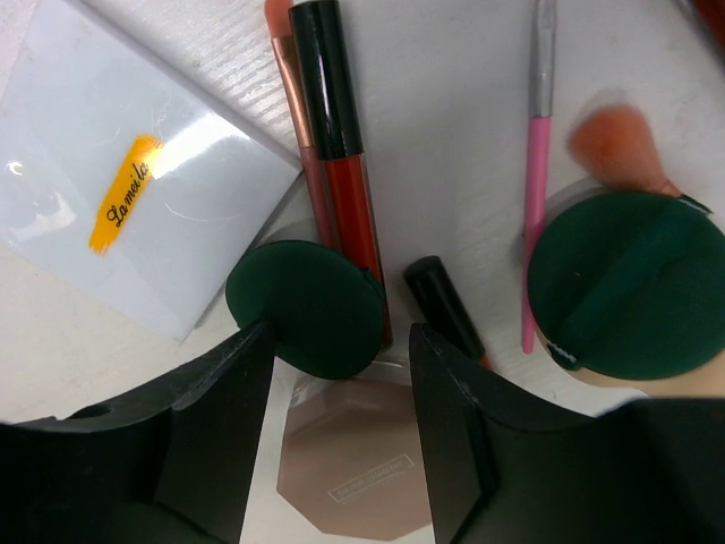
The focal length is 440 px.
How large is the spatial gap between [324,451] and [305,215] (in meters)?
0.076

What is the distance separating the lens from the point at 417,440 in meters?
0.141

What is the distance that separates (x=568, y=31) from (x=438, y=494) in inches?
4.76

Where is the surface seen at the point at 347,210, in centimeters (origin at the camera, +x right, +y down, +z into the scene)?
(-0.3, -2.0, 12.8)

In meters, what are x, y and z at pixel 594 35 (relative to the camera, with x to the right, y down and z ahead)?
(0.063, -0.065, 0.116)

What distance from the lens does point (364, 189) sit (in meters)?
0.128

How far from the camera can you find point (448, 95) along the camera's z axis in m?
0.123

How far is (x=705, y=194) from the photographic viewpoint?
0.134 meters

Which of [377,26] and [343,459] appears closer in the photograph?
[377,26]

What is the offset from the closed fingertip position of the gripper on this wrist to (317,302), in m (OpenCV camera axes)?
(-0.007, -0.010, -0.014)

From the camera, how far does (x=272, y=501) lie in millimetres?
195

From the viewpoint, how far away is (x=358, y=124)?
0.121 m

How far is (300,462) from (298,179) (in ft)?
0.301

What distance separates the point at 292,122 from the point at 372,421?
0.092 m

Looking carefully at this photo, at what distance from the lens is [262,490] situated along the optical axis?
0.192m

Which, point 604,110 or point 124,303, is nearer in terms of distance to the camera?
point 604,110

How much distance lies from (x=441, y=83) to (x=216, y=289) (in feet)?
0.301

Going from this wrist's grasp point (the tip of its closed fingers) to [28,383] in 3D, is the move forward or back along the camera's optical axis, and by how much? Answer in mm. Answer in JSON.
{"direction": "forward", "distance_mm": 20}

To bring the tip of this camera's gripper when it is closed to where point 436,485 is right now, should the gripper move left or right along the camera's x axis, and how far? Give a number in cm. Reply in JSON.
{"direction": "right", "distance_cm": 2.3}

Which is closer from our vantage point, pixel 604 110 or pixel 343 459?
pixel 604 110

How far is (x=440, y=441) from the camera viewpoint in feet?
0.308

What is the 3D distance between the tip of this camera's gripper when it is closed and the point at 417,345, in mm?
30

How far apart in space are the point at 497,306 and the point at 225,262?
0.091 metres

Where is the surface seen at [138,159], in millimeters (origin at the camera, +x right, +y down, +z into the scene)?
(-62, -34, 124)

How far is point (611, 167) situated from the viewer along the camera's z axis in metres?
0.125
